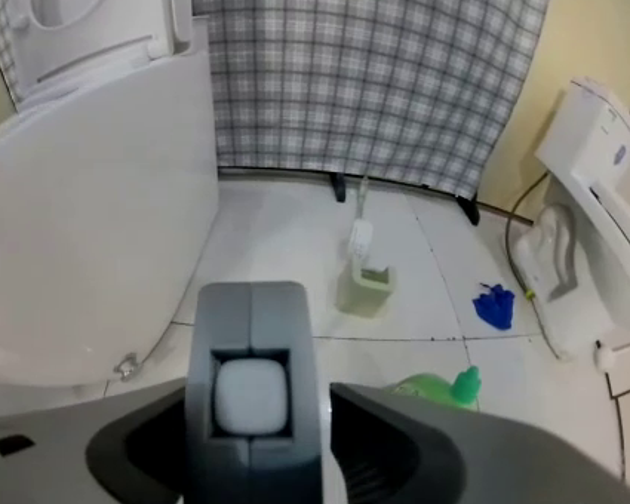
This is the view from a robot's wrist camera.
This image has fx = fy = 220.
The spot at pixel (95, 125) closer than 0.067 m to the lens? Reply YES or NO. NO
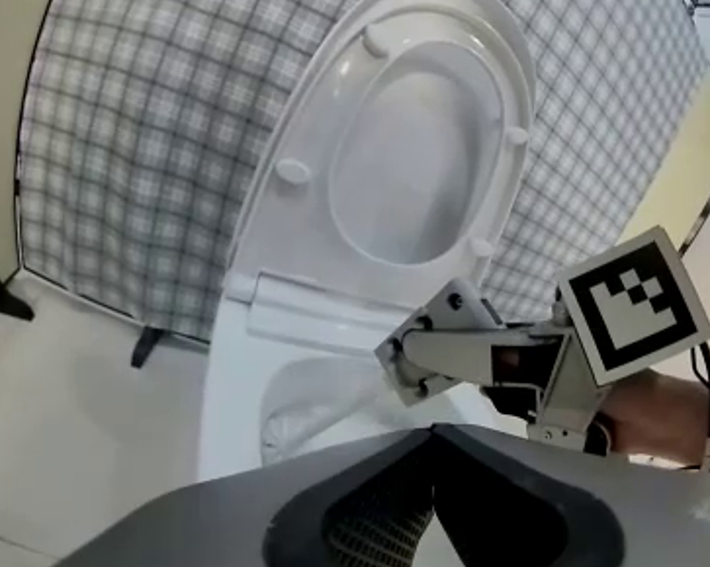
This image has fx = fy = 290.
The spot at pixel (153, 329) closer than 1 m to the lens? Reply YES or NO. YES
